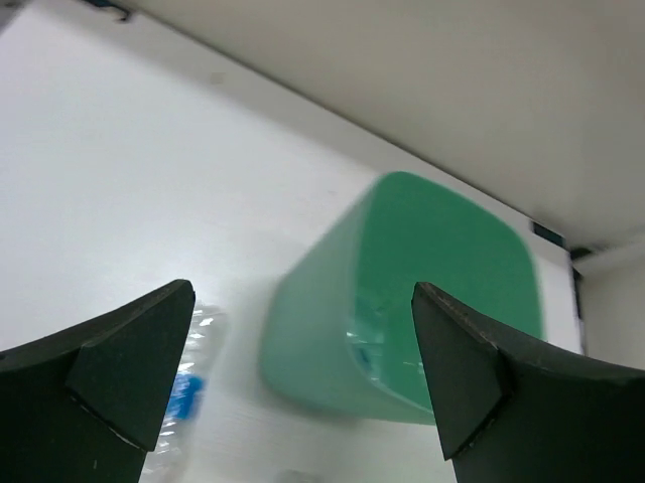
lateral gap from the jaws to the bottle seen at (164, 465) = left: 154 millimeters
lens-to-bottle seen at (164, 465) distance = 415 millimeters
